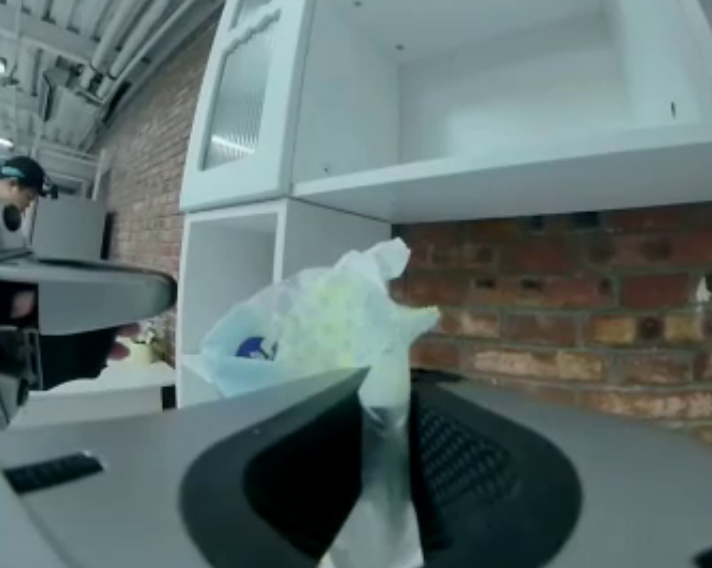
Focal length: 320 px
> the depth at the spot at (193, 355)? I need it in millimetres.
About 558 millimetres.
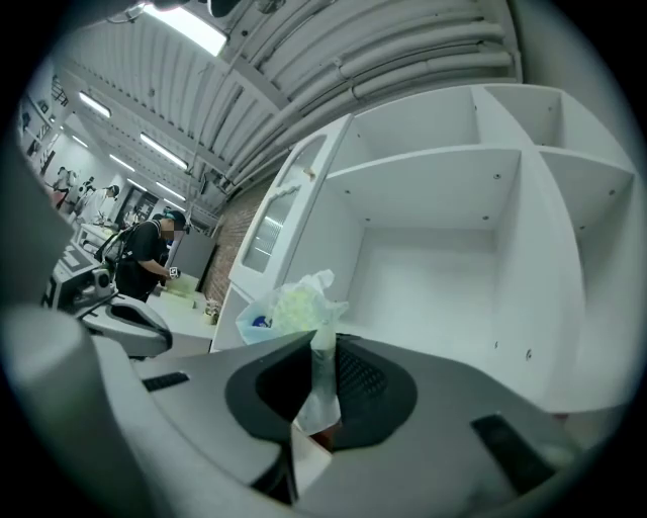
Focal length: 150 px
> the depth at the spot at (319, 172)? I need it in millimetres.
About 337 millimetres.
